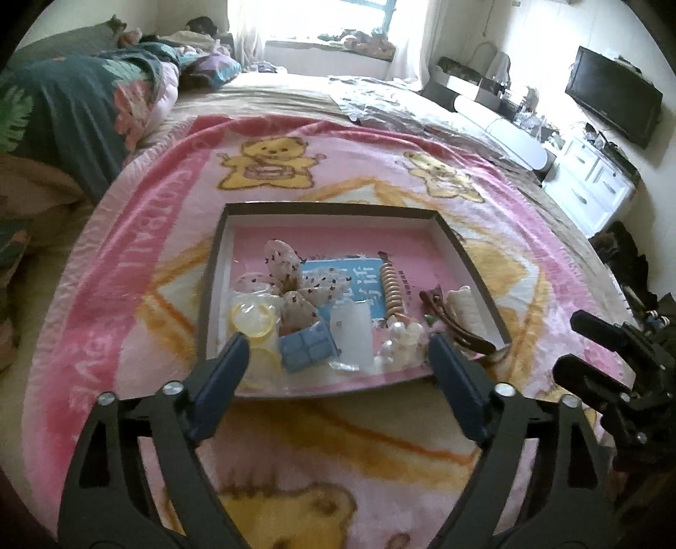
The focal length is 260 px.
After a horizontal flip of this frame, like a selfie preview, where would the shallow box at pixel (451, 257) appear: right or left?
Left.
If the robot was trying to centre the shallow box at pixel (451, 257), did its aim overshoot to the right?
No.
